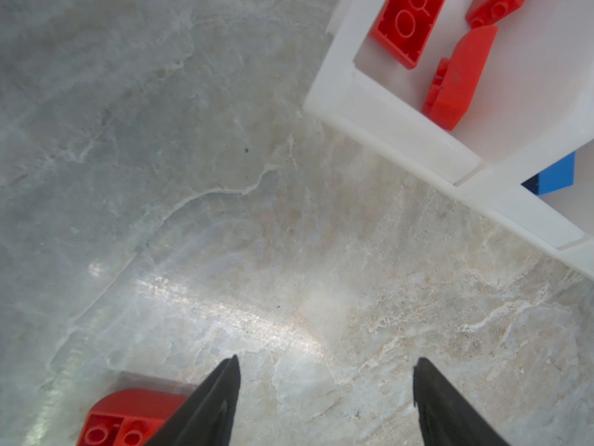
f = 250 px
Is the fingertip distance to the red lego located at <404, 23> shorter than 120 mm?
No
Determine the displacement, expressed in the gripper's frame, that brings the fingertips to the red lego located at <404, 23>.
Right 47 mm, then up 121 mm, then forward 115 mm
